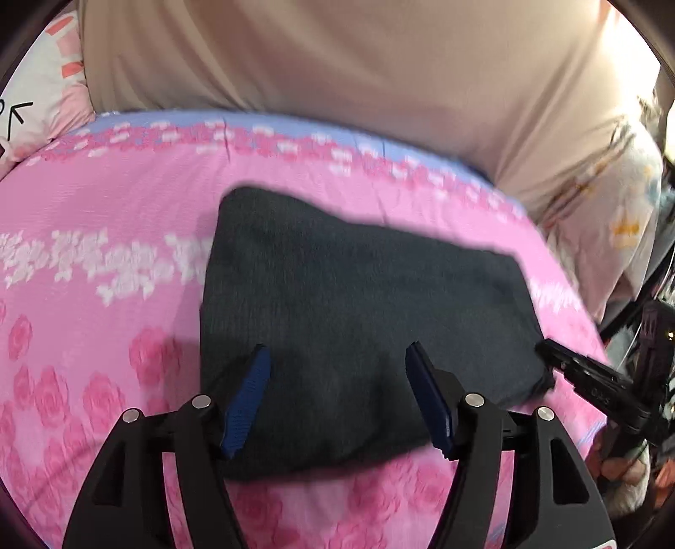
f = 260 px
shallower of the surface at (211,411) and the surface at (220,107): the surface at (211,411)
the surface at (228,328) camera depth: 13.1 centimetres
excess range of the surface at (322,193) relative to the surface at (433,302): 11.3 centimetres
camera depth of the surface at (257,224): 17.2 centimetres
